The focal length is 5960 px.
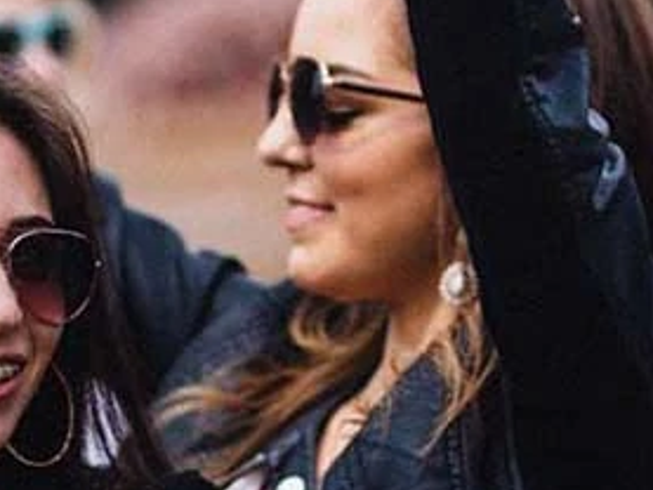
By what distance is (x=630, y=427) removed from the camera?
4.59 meters

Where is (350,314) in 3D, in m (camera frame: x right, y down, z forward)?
(0.02, 0.06, 5.57)

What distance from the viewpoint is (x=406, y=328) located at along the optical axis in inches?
209

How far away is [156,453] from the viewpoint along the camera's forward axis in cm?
482

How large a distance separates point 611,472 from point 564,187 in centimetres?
31

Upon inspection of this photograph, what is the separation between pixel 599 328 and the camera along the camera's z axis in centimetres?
449

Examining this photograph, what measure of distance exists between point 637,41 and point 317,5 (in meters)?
0.31

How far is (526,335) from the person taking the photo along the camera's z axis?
177 inches

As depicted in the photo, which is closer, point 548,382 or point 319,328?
point 548,382

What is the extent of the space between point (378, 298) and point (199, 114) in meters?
16.3

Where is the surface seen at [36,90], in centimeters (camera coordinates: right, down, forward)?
(-24, -13, 485)

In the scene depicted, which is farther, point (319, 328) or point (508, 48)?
point (319, 328)

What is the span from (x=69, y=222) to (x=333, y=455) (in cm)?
47

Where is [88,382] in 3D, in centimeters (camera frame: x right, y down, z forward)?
(-19, 11, 486)

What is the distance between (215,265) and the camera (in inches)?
242

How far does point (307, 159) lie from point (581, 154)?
760 mm

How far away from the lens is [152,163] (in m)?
18.7

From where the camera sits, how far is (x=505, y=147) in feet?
14.5

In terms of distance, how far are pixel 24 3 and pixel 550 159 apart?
11.3 feet

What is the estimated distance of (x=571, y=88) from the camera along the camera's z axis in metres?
4.49
